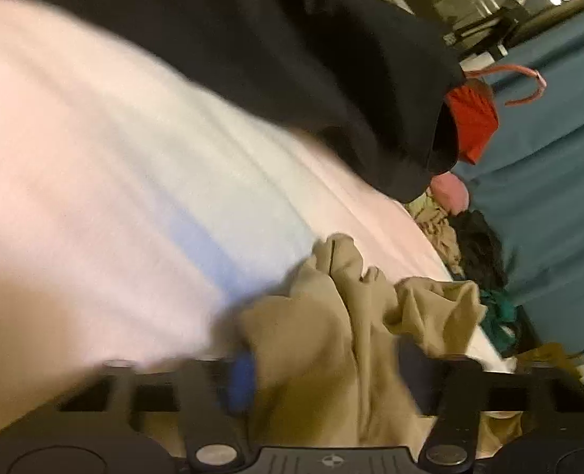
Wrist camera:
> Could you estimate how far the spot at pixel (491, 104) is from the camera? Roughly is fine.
958 mm.
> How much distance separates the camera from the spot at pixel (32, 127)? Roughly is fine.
117 mm.
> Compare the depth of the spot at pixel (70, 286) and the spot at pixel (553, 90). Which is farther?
The spot at pixel (553, 90).
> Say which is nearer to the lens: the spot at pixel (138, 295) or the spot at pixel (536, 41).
The spot at pixel (138, 295).
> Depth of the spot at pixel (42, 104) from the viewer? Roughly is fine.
123 mm.
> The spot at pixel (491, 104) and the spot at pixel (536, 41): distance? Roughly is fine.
434 mm.
